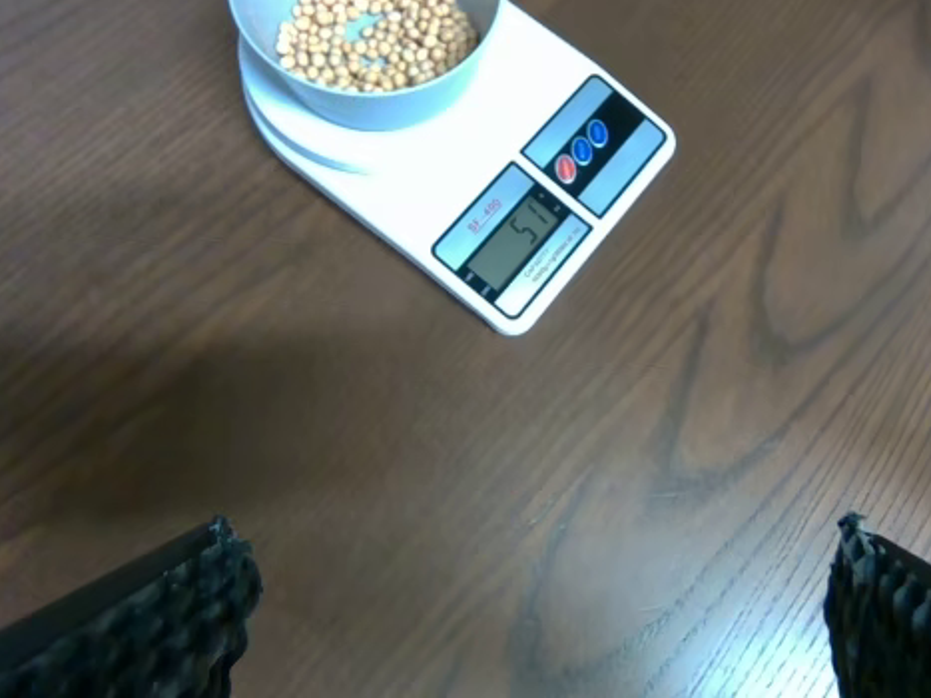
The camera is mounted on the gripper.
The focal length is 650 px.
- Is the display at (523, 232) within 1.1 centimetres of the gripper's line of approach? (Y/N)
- N
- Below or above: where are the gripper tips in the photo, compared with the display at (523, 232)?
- In the photo, the gripper tips are below the display at (523, 232).
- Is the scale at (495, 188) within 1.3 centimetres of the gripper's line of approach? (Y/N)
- N
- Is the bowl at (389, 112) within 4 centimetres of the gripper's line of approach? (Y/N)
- N
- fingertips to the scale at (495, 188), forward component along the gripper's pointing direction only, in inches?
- Looks like 10.4 inches.
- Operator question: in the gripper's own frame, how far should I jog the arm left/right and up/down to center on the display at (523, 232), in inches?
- Shift 0.5 inches to the left and 1.0 inches down.
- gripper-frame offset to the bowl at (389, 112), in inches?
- In the end effector's own frame, reaching the bowl at (389, 112) takes a move of 2.8 inches to the left, 1.4 inches up and 9.2 inches forward.
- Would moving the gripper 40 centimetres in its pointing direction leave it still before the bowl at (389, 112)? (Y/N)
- N
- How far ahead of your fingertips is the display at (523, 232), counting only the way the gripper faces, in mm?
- The display at (523, 232): 253 millimetres.
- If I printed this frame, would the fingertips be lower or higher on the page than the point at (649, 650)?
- The fingertips are higher in the frame.
